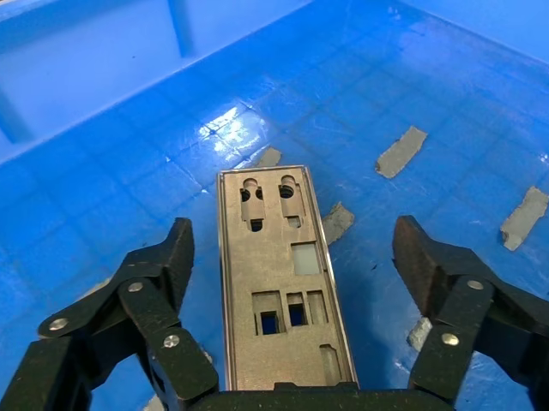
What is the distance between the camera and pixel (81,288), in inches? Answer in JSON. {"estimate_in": 7.5}
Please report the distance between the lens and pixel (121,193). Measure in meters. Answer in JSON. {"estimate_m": 0.227}
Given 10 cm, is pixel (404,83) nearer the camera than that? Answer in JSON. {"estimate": false}
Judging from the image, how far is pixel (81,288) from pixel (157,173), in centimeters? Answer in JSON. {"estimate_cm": 8.3}
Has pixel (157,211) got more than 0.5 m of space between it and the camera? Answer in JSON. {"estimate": false}
